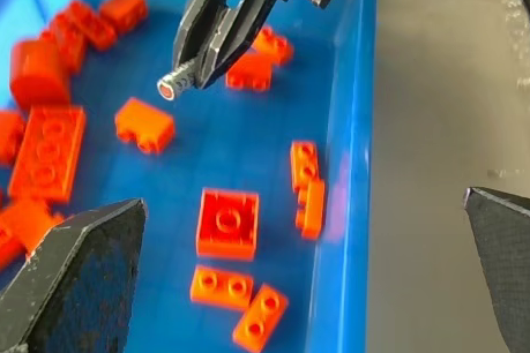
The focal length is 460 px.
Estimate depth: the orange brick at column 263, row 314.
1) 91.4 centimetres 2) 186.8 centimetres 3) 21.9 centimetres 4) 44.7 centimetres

3

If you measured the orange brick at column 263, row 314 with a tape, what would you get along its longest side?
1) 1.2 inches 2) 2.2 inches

1

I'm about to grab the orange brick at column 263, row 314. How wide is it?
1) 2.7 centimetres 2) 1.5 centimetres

2

